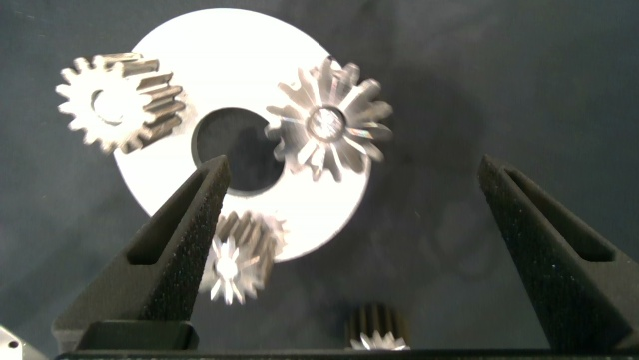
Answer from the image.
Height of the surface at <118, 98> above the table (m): 0.032
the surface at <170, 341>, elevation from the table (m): 0.124
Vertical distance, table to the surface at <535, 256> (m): 0.087
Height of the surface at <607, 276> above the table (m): 0.102
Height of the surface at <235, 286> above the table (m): 0.033
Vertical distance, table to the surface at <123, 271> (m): 0.109
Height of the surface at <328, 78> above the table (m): 0.039
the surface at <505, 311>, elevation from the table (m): 0.000
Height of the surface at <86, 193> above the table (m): 0.000
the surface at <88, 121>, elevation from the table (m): 0.033
